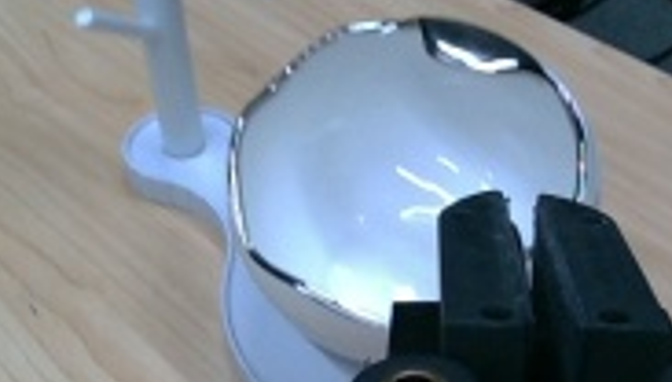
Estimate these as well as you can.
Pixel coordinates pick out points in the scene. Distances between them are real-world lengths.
The distance separating the point at (27,218) and the point at (615,310) is roughly 36.3 centimeters.
The Euclidean distance from the point at (442,5) to the point at (471,365) measures 47.3 centimeters.
The direct distance between the point at (20,97) and the point at (100,273) works out to 14.7 centimeters.
Of the point at (615,310) and the point at (354,350), nearest the camera position is the point at (615,310).
The camera sees the point at (27,218) at a depth of 39.8 centimeters.
From the viewpoint of this photo, the point at (471,365) is 7.9 centimeters away.
The point at (442,5) sits 52.8 centimeters from the camera.
